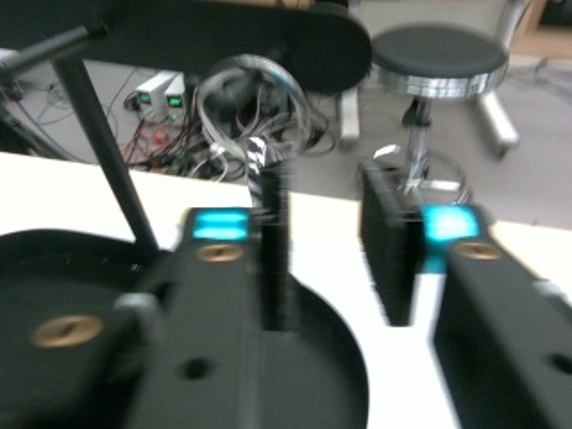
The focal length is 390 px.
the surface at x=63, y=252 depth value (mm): 286
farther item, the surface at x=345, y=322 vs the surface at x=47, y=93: surface at x=47, y=93
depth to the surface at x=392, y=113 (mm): 1543
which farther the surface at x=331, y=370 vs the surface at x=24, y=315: surface at x=24, y=315
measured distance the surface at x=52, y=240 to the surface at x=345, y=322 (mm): 217
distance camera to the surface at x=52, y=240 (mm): 281
